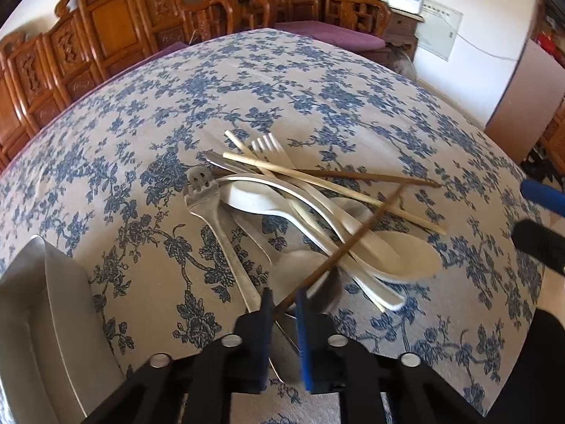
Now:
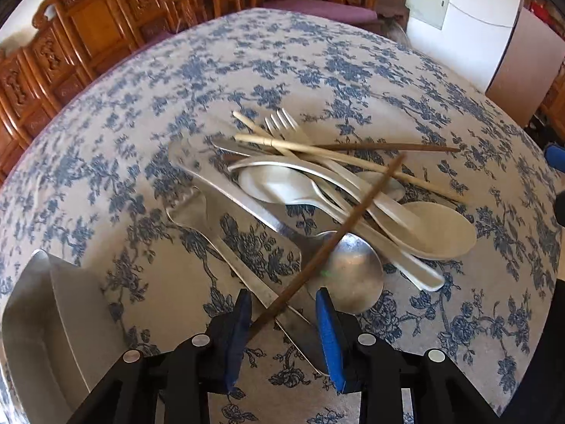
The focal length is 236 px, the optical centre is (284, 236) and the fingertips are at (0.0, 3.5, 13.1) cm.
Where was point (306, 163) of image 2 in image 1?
[285, 183]
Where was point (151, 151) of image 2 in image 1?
[148, 159]
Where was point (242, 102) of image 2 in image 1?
[236, 123]
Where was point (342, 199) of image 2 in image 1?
[315, 221]
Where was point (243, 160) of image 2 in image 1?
[229, 175]
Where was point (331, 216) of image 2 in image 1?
[303, 236]
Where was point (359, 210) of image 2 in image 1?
[329, 232]
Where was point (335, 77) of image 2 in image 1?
[327, 104]
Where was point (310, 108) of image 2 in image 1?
[298, 133]
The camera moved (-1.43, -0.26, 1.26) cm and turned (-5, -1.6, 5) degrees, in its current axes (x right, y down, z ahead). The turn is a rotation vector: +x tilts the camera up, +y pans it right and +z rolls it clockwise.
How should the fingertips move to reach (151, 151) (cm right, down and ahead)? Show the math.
Same point in image 1: (148, 159)
Lens distortion: too large to triangulate
Depth by eye ~ 18.9 cm
Right of the camera ~ -12.7 cm
Down from the camera ~ -8.2 cm
From the fingertips = (right, down, depth) - fingertips = (-12.7, -8.2, 18.9) - (0.0, 3.5, 13.1) = (-12.7, -11.7, 5.8) cm
Would closing now pinch that exact spot? no
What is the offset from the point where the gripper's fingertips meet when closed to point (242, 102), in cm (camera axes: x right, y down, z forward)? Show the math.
Same point in image 1: (236, 123)
Lens distortion: too large to triangulate
Depth by eye ~ 20.6 cm
Right of the camera ~ -4.2 cm
Down from the camera ~ -13.4 cm
From the fingertips = (right, down, depth) - fingertips = (-4.2, -13.4, 20.6) - (0.0, 3.5, 13.1) = (-4.2, -16.9, 7.5) cm
Would closing now pinch that exact spot? no
